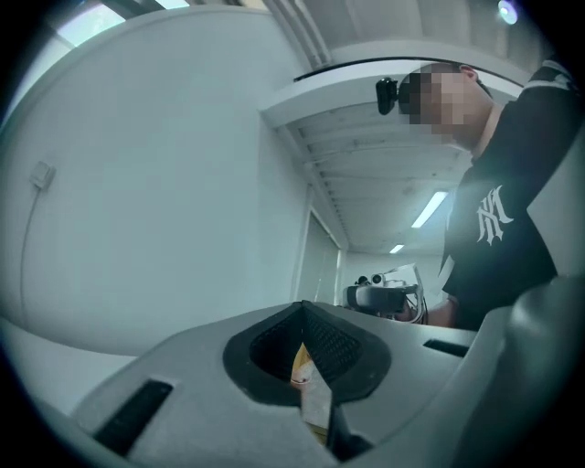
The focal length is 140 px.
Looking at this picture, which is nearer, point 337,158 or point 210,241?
point 210,241

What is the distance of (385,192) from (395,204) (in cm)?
41.2

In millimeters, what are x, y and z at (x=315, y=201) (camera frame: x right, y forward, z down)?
(378, 2318, -548)

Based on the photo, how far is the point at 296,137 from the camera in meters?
1.321

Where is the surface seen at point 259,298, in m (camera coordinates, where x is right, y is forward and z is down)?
(-0.303, 1.122, 0.571)

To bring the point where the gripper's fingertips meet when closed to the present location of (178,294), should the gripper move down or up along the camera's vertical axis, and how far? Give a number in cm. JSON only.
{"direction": "down", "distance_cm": 26.7}

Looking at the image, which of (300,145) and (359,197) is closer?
(300,145)

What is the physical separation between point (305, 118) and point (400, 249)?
4241 millimetres

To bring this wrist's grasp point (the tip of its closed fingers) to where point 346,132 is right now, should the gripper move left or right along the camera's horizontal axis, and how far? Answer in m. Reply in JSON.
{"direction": "right", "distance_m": 0.558}

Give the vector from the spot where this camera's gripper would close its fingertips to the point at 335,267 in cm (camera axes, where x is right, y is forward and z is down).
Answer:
(134.6, 414.8, 104.4)

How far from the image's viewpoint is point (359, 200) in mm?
2321

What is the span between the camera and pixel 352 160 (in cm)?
156.3

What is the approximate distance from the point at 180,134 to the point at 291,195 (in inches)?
47.01

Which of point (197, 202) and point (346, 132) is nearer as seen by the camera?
point (197, 202)

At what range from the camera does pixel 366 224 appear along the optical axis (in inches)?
119.88

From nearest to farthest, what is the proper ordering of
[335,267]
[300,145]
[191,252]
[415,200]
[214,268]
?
[191,252] < [214,268] < [300,145] < [415,200] < [335,267]

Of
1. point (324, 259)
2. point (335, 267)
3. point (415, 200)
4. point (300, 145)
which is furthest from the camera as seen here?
point (335, 267)

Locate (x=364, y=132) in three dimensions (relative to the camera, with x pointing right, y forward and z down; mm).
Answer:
(735, 1156, -1059)

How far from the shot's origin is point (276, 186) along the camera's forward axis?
1311 mm

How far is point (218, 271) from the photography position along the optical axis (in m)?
0.793

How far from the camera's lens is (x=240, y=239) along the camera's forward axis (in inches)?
37.82

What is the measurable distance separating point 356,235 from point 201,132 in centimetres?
395.7

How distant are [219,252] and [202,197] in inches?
13.76

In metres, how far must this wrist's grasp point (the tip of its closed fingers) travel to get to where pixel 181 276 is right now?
0.777

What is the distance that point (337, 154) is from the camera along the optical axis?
1507mm

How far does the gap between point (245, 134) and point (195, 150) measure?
0.465 meters

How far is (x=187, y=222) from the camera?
24.63 inches
